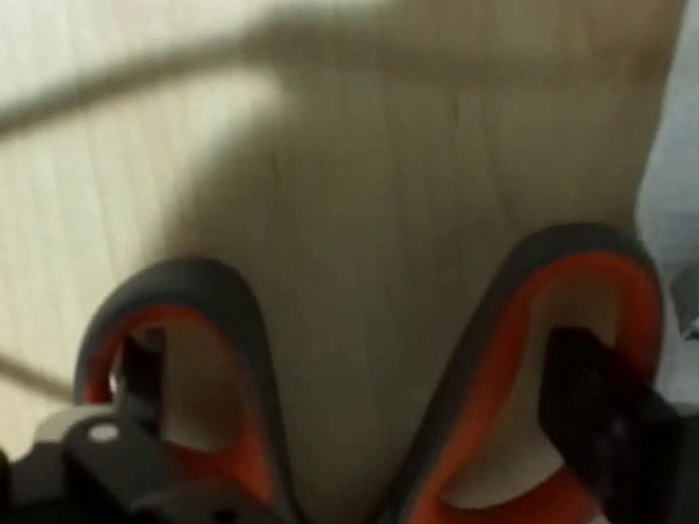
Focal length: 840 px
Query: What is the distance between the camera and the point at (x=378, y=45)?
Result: 15.2 cm
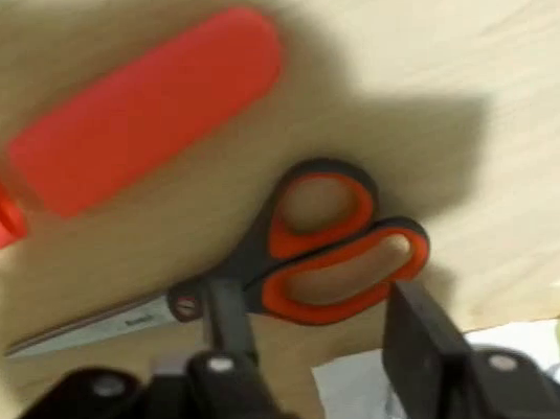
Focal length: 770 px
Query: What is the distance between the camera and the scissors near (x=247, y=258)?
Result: 34.6 cm
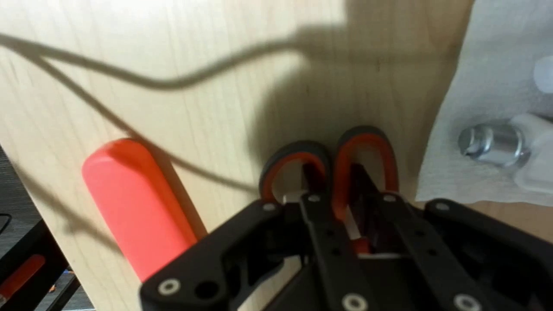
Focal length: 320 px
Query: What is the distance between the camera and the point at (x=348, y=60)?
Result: 14.6 cm
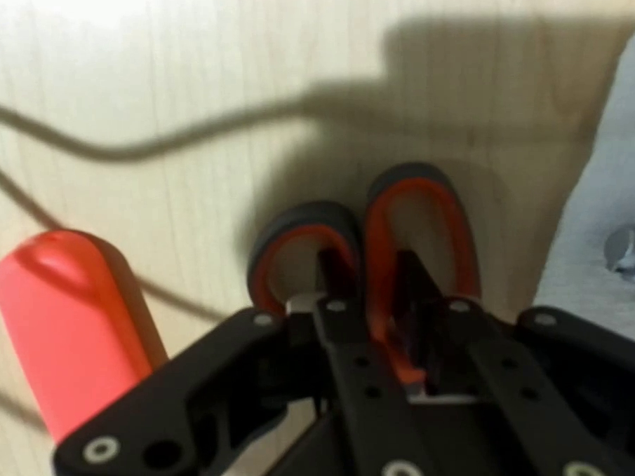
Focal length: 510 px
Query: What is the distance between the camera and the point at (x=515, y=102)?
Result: 15.4 cm
